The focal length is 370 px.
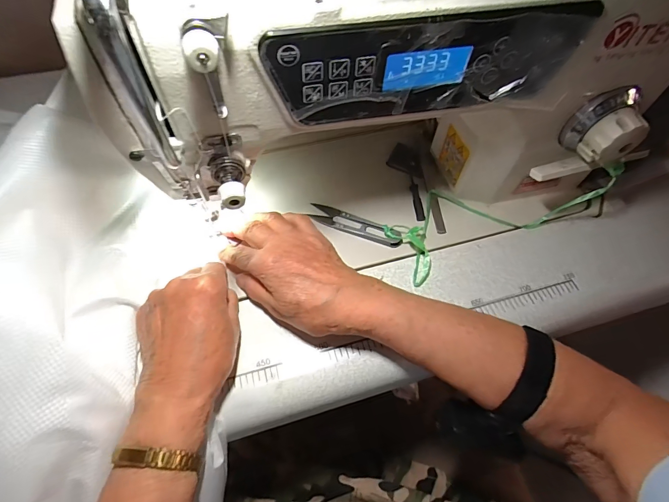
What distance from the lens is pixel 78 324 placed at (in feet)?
0.860

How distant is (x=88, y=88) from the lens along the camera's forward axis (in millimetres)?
194

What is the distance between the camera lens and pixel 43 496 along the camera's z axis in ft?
0.737

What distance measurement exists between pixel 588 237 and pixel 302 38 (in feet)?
1.101

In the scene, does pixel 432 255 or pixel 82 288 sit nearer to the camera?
pixel 82 288

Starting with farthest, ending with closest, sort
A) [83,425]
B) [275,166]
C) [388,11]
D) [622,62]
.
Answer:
[275,166], [622,62], [83,425], [388,11]

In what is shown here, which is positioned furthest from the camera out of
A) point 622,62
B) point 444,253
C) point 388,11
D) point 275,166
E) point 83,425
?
point 275,166

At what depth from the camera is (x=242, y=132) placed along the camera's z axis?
0.243 m

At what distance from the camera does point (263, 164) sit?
40.7 centimetres

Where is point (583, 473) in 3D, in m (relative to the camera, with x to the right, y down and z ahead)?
(0.184, 0.165, 0.272)

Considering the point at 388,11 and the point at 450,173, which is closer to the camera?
the point at 388,11

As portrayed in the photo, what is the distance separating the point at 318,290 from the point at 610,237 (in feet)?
0.994

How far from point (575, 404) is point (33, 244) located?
389 millimetres

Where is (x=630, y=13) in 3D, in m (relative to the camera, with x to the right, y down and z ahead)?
(0.187, -0.150, 0.230)

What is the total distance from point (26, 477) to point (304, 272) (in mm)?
212

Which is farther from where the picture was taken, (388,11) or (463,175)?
(463,175)

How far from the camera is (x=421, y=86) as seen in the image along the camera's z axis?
9.45 inches

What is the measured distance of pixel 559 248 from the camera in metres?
0.366

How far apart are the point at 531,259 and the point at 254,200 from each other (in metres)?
0.289

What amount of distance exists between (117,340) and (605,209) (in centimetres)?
47.2

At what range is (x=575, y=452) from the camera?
274mm

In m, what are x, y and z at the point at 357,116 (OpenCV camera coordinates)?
(0.016, -0.090, 0.246)

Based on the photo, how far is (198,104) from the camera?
21.6 centimetres
